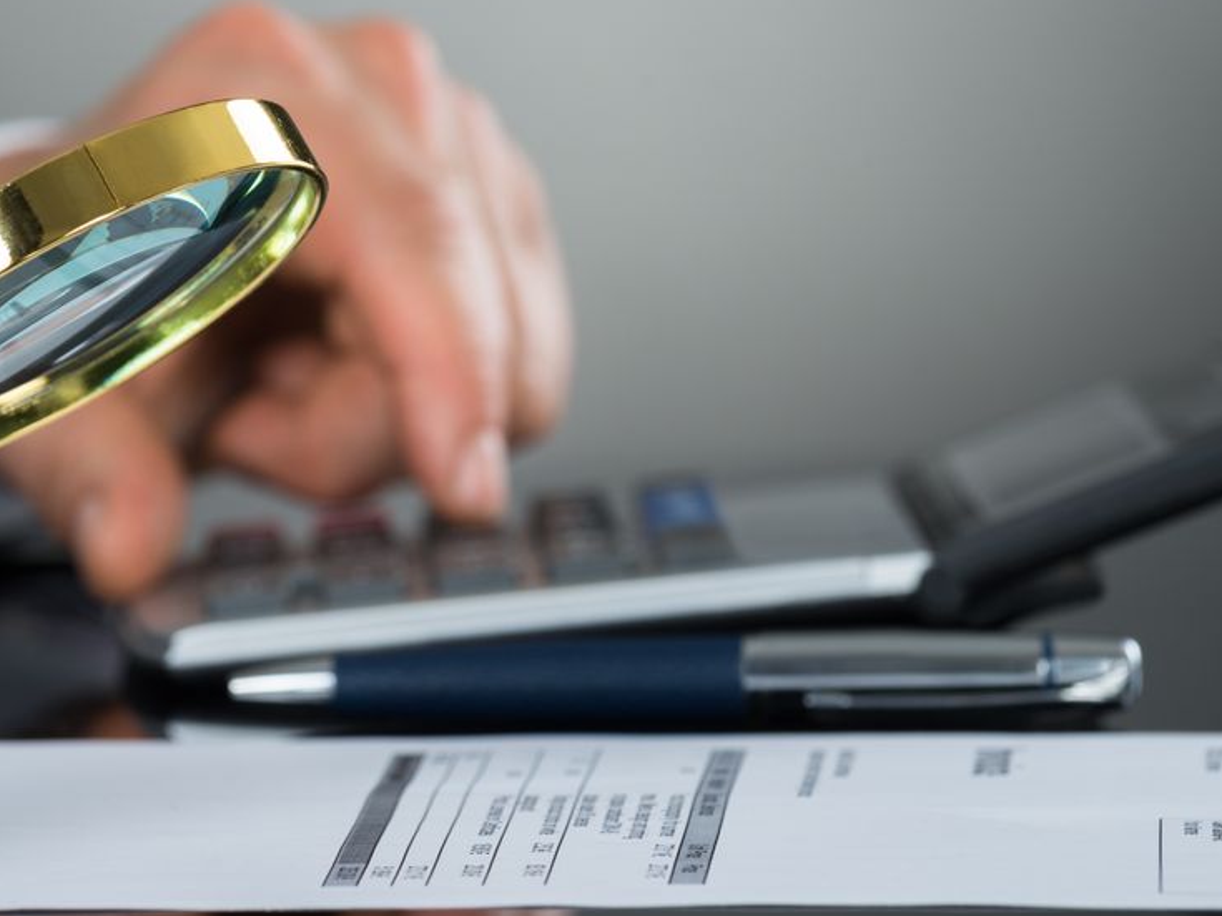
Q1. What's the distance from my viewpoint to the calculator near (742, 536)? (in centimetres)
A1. 58.9 cm.

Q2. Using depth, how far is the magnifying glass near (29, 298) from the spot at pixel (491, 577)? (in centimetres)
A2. 12.1 cm.

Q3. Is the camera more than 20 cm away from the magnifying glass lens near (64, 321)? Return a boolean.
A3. True

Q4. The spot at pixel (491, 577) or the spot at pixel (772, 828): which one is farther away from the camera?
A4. The spot at pixel (491, 577).

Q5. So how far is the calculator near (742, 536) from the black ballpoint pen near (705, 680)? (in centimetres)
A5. 6.8 cm.

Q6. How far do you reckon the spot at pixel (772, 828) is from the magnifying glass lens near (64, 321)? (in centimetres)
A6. 12.1 cm.

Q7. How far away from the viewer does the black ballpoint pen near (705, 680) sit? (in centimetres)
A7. 52.5 cm.

